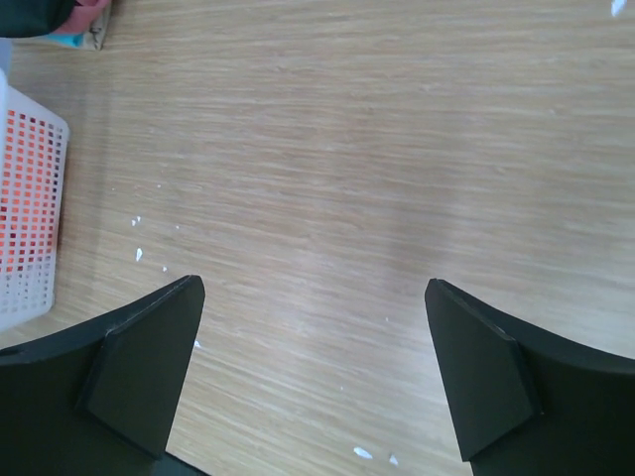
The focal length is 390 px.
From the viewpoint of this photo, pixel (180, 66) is 46.7 centimeters away.
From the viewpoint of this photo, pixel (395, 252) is 35.4 centimeters away.
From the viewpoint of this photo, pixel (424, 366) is 34.1 centimeters away.
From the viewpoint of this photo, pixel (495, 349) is 9.0 centimeters away.
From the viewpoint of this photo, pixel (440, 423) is 33.4 centimeters away.
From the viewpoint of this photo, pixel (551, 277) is 30.3 centimeters away.
